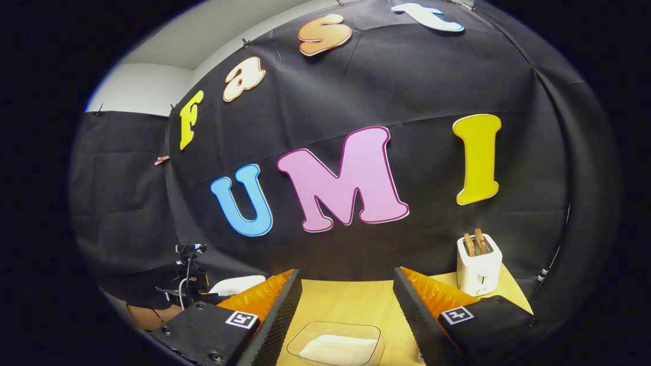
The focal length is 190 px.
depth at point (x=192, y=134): 74.5 centimetres.
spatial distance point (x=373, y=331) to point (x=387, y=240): 35.0 centimetres.
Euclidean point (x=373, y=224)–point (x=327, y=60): 61.6 centimetres.
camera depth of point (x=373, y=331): 36.5 centimetres.
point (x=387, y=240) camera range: 56.7 centimetres.
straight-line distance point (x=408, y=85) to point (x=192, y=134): 96.4 centimetres.
